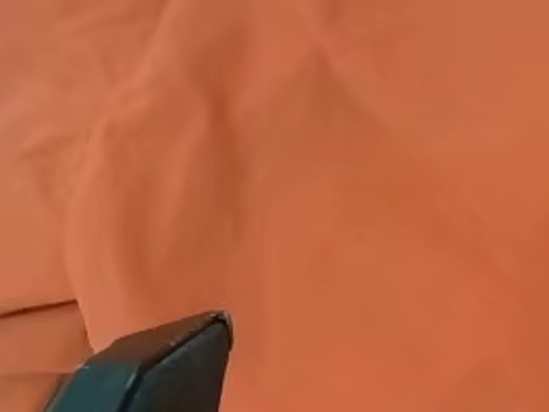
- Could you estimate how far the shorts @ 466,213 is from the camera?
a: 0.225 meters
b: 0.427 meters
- a
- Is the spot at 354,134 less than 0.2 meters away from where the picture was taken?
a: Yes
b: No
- b
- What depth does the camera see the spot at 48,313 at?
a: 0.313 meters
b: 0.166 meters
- a
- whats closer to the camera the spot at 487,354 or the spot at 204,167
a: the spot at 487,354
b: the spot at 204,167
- a
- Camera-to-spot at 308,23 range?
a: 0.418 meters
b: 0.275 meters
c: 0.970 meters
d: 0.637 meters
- b
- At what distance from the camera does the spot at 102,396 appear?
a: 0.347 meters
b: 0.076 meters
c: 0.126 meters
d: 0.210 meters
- b
